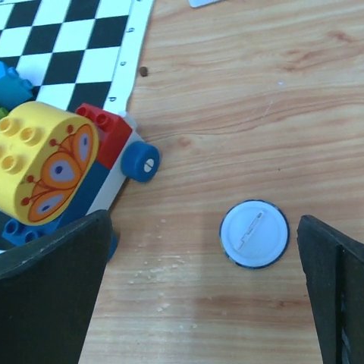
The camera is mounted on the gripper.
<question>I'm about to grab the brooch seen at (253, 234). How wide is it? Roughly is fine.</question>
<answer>43 millimetres</answer>
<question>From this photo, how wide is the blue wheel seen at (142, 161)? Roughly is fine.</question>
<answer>26 millimetres</answer>
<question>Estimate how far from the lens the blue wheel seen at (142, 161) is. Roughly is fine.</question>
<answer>215 millimetres</answer>
